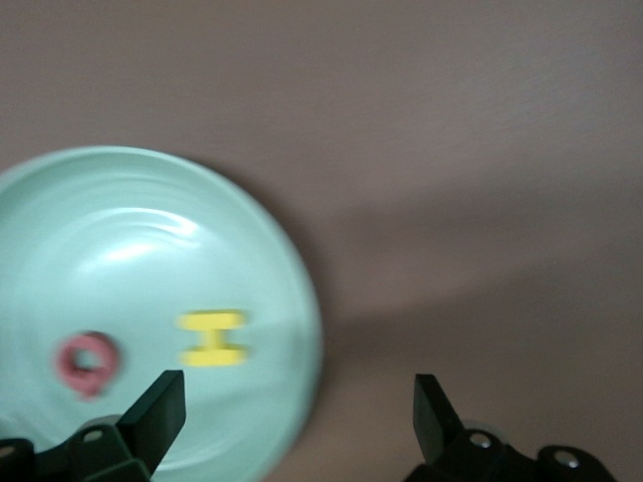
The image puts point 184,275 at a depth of 22 cm.
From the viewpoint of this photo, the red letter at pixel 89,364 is 22 cm away.
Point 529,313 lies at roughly 23 cm from the camera.
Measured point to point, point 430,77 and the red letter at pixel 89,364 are 25 cm apart.
